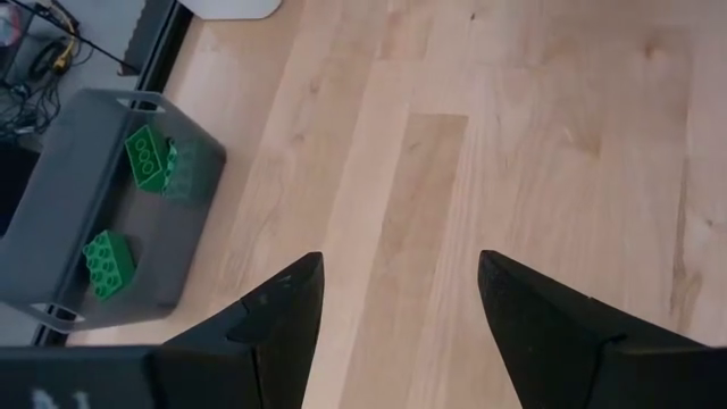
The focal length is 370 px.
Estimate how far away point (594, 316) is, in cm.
6.6
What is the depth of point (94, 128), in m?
0.354
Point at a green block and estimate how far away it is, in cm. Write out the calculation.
Pixel: (109, 263)
Edges: (89, 270), (131, 256)
Span in the image = √((131 - 89)² + (270 - 256)²) = 44 px
Actual span ≈ 4.0 cm
Distance from the camera = focal length × actual span / span in the image = 370 × 4.0 / 44 = 33.6 cm
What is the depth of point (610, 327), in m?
0.062
